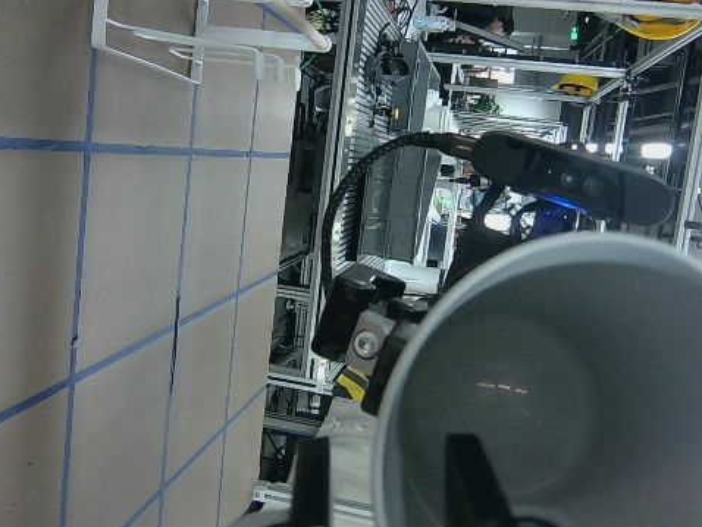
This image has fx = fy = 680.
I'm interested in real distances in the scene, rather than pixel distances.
Q: How long would a straight line from the spot at (x=520, y=307) to the spot at (x=256, y=333) be?
A: Approximately 114.0 centimetres.
Q: How long would a straight line from the spot at (x=266, y=495) to the spot at (x=384, y=11) be?
A: Approximately 146.4 centimetres.
Q: How long would a straight line from the spot at (x=256, y=204) to the spot at (x=533, y=187) be?
A: Approximately 93.6 centimetres.
Q: Is the spot at (x=256, y=204) set back farther from the camera than the spot at (x=266, y=495)? (yes/no)
A: No.
